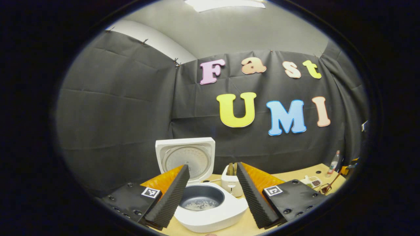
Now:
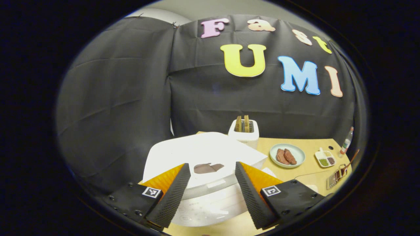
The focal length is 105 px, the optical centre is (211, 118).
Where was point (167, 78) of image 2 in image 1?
[169, 124]
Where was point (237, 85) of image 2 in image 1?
[230, 134]
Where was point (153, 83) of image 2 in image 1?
[157, 128]
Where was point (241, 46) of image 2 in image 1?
[234, 96]
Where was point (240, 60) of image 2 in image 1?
[233, 111]
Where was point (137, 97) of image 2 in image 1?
[143, 139]
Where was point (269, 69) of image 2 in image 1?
[258, 117]
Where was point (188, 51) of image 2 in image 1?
[188, 100]
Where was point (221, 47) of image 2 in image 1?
[217, 97]
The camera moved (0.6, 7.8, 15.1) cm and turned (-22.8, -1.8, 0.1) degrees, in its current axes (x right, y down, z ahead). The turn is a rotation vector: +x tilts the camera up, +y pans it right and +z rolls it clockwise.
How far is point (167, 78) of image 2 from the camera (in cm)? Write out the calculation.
In image 1: (169, 124)
Lens distortion: too large to triangulate
Depth by eye ~ 89.5 cm
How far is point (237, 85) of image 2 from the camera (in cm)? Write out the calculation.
In image 1: (230, 134)
Lens distortion: too large to triangulate
Depth by eye ~ 70.5 cm
